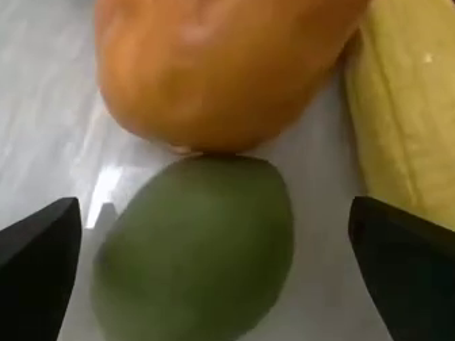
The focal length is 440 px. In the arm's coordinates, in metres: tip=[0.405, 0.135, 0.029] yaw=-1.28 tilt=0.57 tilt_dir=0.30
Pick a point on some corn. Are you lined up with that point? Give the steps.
Corn: pixel (442, 140)
Where the gripper would land: (215, 219)
Offset right in the picture ~ 0.052 m
Offset up in the picture ~ 0.017 m
Picture right, in the arm's axes = (cos(yaw), sin(yaw)) = (cos(-1.28), sin(-1.28)) = (0.287, -0.958)
Picture up, in the arm's axes = (-sin(yaw), cos(yaw)) = (0.958, 0.287)
Move = offset right * picture right + offset up * picture up = 0.052 * (0.287, -0.958) + 0.017 * (0.958, 0.287) = (0.031, -0.045) m
New position = tip + move = (0.405, 0.135) + (0.031, -0.045) = (0.436, 0.090) m
Distance to move = sqrt(0.031**2 + (-0.045)**2) = 0.055 m
Lined up (within 0.02 m)? 0.055 >= 0.02, so no
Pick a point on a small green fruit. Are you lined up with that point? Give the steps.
Small green fruit: pixel (197, 260)
Where the gripper would land: (215, 219)
Offset right in the picture ~ -0.005 m
Offset up in the picture ~ -0.010 m
Picture right, in the arm's axes = (cos(yaw), sin(yaw)) = (cos(-1.28), sin(-1.28)) = (0.287, -0.958)
Picture up, in the arm's axes = (-sin(yaw), cos(yaw)) = (0.958, 0.287)
Move = offset right * picture right + offset up * picture up = -0.005 * (0.287, -0.958) + (-0.010) * (0.958, 0.287) = (-0.011, 0.002) m
New position = tip + move = (0.405, 0.135) + (-0.011, 0.002) = (0.394, 0.137) m
Distance to move = sqrt((-0.011)**2 + 0.002**2) = 0.011 m
Lined up (within 0.02 m)? 0.011 < 0.02, so yes
